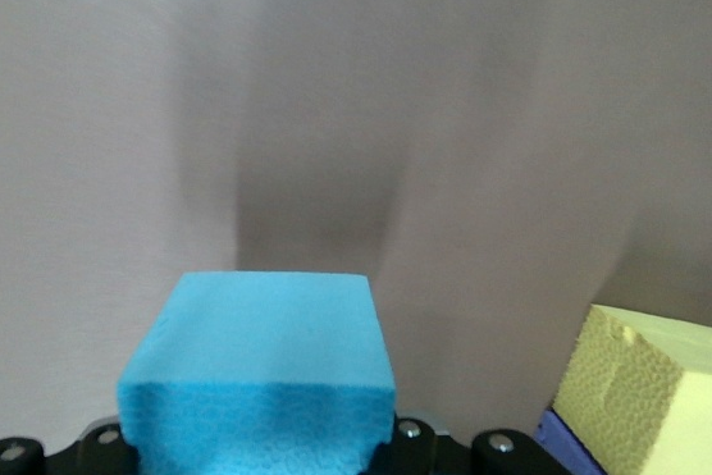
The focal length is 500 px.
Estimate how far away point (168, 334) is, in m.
0.118
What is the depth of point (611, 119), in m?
0.215
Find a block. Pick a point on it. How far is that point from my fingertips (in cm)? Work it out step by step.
Where the fingertips would meet: at (272, 380), depth ≈ 16.4 cm
Block: at (258, 391), depth ≈ 10.0 cm
Forward = object depth - fingertip depth = 10.0 - 16.4 = -6.4 cm
Right of the fingertips ≈ 0.1 cm
Down from the fingertips ≈ -2.1 cm
Straight-line distance = √(forward² + right² + down²) = √((-6.4)² + 0.1² + (-2.1)²) = 6.7 cm
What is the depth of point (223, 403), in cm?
10.1
